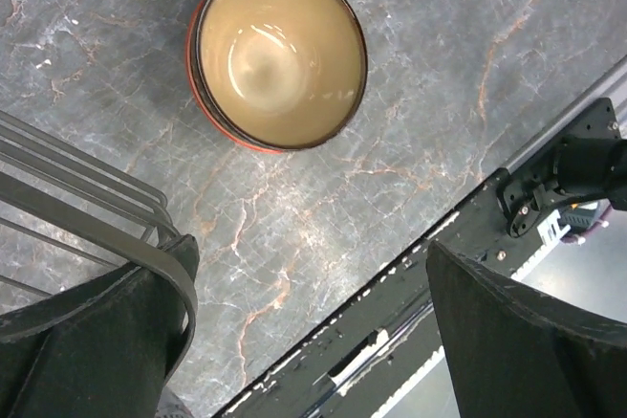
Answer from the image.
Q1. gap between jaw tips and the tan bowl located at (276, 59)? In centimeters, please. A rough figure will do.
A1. 19

